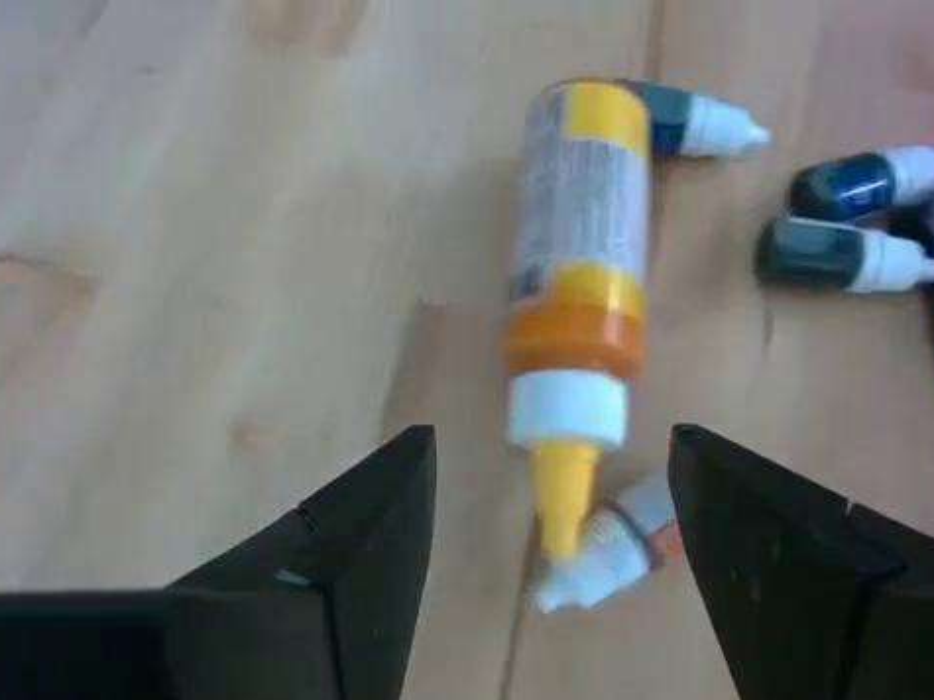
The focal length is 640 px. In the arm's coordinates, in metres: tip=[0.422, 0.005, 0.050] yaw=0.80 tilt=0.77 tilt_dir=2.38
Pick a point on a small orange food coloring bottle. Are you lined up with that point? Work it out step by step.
Small orange food coloring bottle: pixel (612, 551)
Going straight down, the gripper lands at: (555, 503)
Error right in the image: about 0.013 m
Error up in the image: about -0.009 m
Image right, in the arm's axes = (cos(yaw), sin(yaw)) = (cos(0.80), sin(0.80)) = (0.697, 0.717)
Image up, in the arm's axes = (-sin(yaw), cos(yaw)) = (-0.717, 0.697)
Move = error right * image right + error up * image up = 0.013 * (0.697, 0.717) + (-0.009) * (-0.717, 0.697) = (0.016, 0.003) m
New position = tip + move = (0.422, 0.005) + (0.016, 0.003) = (0.438, 0.008) m
Distance to move = sqrt(0.016^2 + 0.003^2) = 0.016 m
Lined up (within 0.02 m)? 0.016 < 0.02, so yes
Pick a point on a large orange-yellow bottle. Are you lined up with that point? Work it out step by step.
Large orange-yellow bottle: pixel (581, 256)
Going straight down, the gripper lands at: (555, 503)
Error right in the image: about 0.007 m
Error up in the image: about 0.056 m
Image right, in the arm's axes = (cos(yaw), sin(yaw)) = (cos(0.80), sin(0.80)) = (0.697, 0.717)
Image up, in the arm's axes = (-sin(yaw), cos(yaw)) = (-0.717, 0.697)
Move = error right * image right + error up * image up = 0.007 * (0.697, 0.717) + 0.056 * (-0.717, 0.697) = (-0.035, 0.044) m
New position = tip + move = (0.422, 0.005) + (-0.035, 0.044) = (0.387, 0.049) m
Distance to move = sqrt((-0.035)^2 + 0.044^2) = 0.056 m
Lined up (within 0.02 m)? 0.056 >= 0.02, so no
